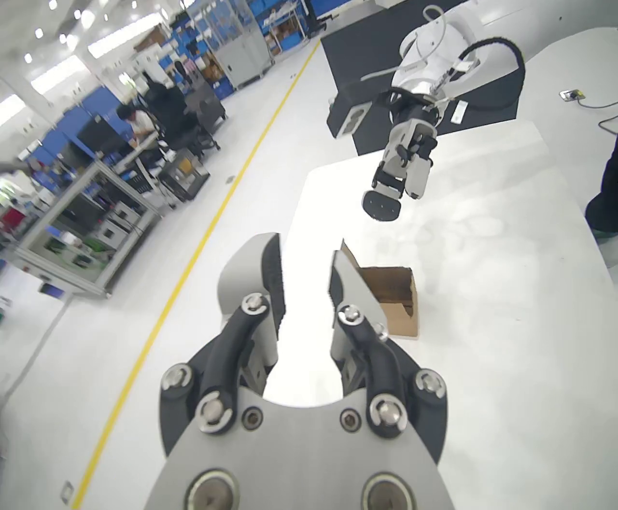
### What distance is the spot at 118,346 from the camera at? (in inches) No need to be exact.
It's roughly 73 inches from the lens.

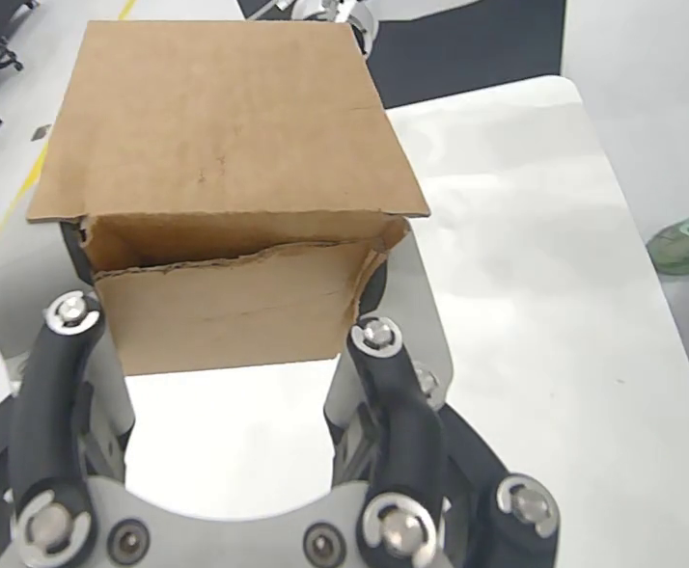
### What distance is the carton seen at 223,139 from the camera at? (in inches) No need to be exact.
It's roughly 4 inches from the lens.

